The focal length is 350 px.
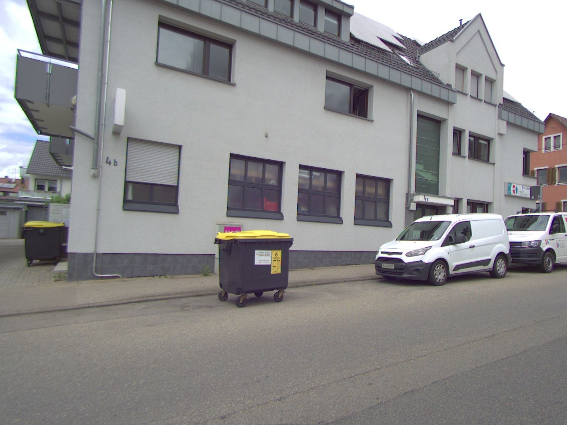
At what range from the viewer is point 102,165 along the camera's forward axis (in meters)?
8.76

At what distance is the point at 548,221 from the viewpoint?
464 inches

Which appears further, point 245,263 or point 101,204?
point 101,204

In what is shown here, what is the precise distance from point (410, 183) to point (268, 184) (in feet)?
20.3

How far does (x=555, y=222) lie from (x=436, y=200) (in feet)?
13.2

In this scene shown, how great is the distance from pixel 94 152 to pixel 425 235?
948 cm

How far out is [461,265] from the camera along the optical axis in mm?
9099

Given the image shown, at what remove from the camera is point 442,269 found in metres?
8.74

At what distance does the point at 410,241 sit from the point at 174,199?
644 centimetres

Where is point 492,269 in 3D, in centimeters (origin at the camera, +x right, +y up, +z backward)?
(592, -155, -969)

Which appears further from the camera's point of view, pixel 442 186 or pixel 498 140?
pixel 498 140

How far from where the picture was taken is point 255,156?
35.9ft

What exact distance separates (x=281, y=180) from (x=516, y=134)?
14164 mm

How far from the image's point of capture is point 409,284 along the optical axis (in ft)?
27.4

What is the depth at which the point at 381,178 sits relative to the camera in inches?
534

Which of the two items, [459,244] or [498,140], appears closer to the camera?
[459,244]

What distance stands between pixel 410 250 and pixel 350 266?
9.79ft

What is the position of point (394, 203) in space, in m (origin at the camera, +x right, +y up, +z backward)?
(4.38, 0.36, -13.61)

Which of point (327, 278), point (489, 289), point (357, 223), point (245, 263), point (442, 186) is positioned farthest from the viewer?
point (442, 186)

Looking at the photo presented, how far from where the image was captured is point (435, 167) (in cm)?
1524

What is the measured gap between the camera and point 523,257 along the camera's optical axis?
1103 cm

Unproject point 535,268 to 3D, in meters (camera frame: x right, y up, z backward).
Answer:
(8.36, -1.79, -11.34)

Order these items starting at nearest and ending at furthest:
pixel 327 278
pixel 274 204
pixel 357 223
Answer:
1. pixel 327 278
2. pixel 274 204
3. pixel 357 223
